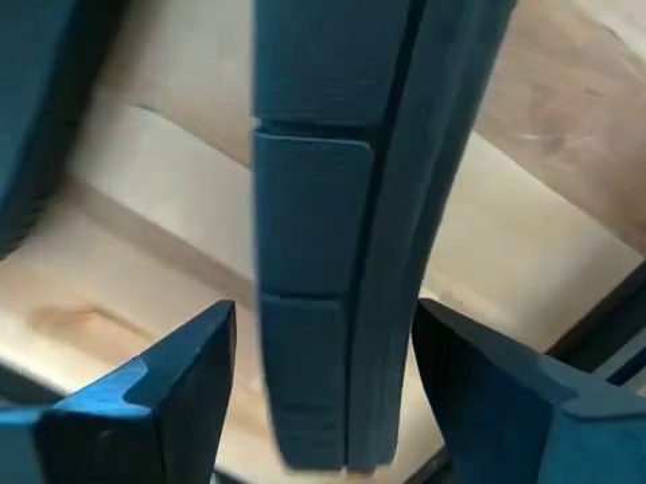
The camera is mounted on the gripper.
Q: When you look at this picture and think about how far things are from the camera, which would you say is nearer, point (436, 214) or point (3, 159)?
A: point (436, 214)
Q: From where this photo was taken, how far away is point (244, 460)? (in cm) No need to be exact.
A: roughly 20 cm
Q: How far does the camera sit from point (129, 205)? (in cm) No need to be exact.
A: roughly 15 cm
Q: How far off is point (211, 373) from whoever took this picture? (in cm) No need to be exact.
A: roughly 8 cm
